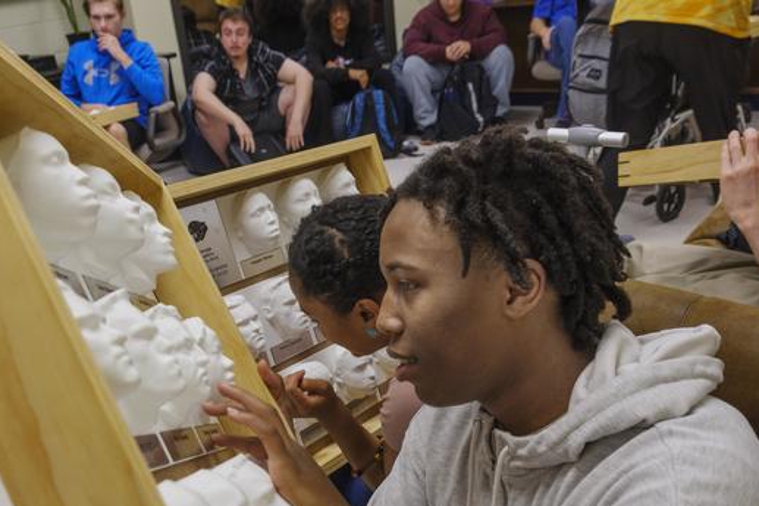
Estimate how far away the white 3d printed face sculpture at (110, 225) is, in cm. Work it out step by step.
Edge pixels: (111, 174), (100, 280)
Actual size ≈ 12.1 cm
Size in the image = √((111 - 100)² + (280 - 174)²) = 107 px
Focal length ≈ 760 px
Depth = focal length · actual size / size in the image = 760 · 12.1 / 107 = 85.9 cm
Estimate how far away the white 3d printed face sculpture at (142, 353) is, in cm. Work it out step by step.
Edge pixels: (116, 290), (150, 433)
Actual size ≈ 14.5 cm
Size in the image = √((150 - 116)² + (433 - 290)²) = 147 px
Depth = focal length · actual size / size in the image = 760 · 14.5 / 147 = 75.0 cm
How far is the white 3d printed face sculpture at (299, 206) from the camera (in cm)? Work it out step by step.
Edge pixels: (308, 176), (287, 242)
Actual size ≈ 14.3 cm
Size in the image = √((308 - 287)² + (242 - 176)²) = 69 px
Depth = focal length · actual size / size in the image = 760 · 14.3 / 69 = 157.5 cm
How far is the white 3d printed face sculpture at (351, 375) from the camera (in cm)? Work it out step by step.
Edge pixels: (346, 349), (346, 398)
Actual size ≈ 10.1 cm
Size in the image = 398 - 349 = 49 px
Depth = focal length · actual size / size in the image = 760 · 10.1 / 49 = 156.7 cm
